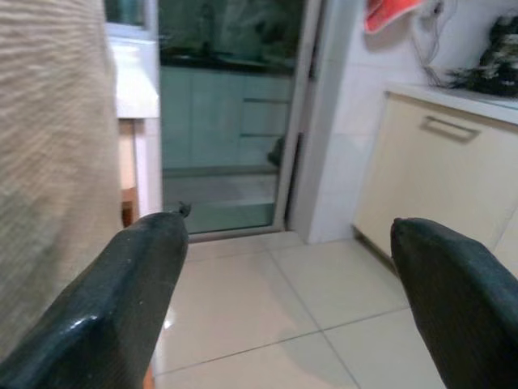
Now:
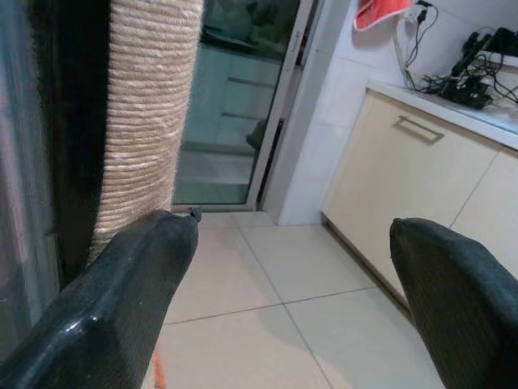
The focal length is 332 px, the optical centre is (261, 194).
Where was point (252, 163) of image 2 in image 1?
[275, 181]
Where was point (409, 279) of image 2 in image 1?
on the gripper
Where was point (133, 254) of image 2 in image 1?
on the gripper
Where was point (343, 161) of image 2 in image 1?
[370, 170]
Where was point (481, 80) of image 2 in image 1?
[515, 66]
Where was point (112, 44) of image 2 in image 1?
moved
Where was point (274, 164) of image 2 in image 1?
[298, 181]
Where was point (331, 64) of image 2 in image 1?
[346, 72]
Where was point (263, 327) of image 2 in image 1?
[302, 358]
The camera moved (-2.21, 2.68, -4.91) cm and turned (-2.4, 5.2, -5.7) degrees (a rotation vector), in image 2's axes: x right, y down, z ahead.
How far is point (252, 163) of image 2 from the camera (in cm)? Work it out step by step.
Match in image 1: (275, 181)
Lens distortion: small
Without the rotation = (275, 181) rotated by (2.4, -5.2, 5.7) degrees = (247, 167)
Shift in x = 247 - 252 = -5 px, too small to triangulate
Depth ~ 145.4 cm
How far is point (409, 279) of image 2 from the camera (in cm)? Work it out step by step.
Match in image 1: it moves with the camera, so can't triangulate
Depth ~ 9.1 cm
